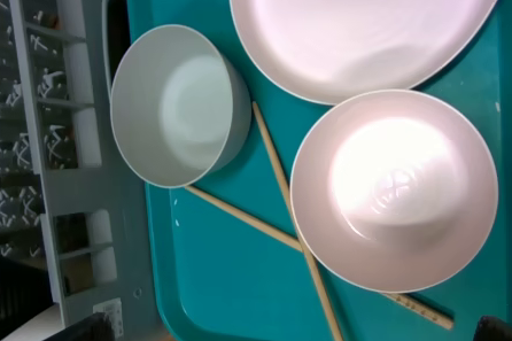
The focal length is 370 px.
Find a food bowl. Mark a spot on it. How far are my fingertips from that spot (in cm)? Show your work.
Where the fingertips would meet: at (290, 335), depth ≈ 9.5 cm
Food bowl: at (395, 186), depth ≈ 25.8 cm
Forward = object depth − fingertip depth = 25.8 − 9.5 = 16.3 cm
Right of the fingertips ≈ 7.2 cm
Down from the fingertips ≈ -4.3 cm
Straight-line distance = √(forward² + right² + down²) = √(16.3² + 7.2² + (-4.3)²) = 18.3 cm
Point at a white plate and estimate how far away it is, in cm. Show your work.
Location: (339, 45)
Edges: (245, 48), (462, 48)
Span in the image = 462 − 245 = 217 px
Real span ≈ 14.9 cm
Depth = focal length × real span / span in the image = 370 × 14.9 / 217 = 25.4 cm
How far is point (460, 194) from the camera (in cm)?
23.8
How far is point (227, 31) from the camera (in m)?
0.304
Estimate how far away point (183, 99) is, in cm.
32.7
